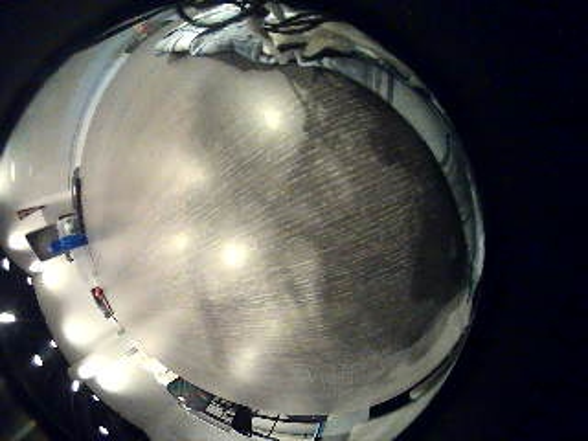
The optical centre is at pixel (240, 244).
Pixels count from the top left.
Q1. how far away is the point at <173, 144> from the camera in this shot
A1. 2.8 inches.

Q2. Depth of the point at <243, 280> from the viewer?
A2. 2.8 inches.

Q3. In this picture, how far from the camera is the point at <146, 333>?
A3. 9.3 inches.

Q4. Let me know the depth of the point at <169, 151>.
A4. 2.9 inches.

